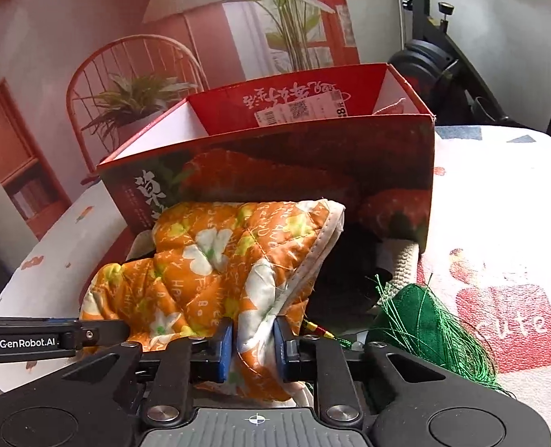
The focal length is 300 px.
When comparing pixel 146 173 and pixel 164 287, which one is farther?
pixel 146 173

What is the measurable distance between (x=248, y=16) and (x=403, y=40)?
852 millimetres

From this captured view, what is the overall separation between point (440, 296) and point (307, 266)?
0.145m

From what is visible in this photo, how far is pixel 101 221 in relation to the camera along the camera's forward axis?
0.467 meters

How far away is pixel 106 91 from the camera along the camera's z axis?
0.724 m

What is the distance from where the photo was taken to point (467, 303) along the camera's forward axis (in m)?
0.207

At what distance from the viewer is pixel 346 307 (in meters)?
0.230

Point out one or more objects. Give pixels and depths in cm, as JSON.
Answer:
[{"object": "open box", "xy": [275, 171], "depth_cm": 23.8}]

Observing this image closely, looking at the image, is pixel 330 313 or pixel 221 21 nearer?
pixel 330 313

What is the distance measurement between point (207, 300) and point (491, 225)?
28.8 cm

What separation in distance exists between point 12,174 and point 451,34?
1.534m

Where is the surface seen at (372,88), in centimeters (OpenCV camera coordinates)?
(13.5, -18.8, 38.0)

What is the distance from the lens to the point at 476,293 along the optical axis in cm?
21.1

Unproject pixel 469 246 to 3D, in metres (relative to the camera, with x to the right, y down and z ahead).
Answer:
(0.188, 0.018, 0.252)

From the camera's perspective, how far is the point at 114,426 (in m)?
0.044

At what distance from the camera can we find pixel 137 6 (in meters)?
0.622

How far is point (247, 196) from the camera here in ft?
0.850

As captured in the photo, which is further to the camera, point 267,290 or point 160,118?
point 160,118
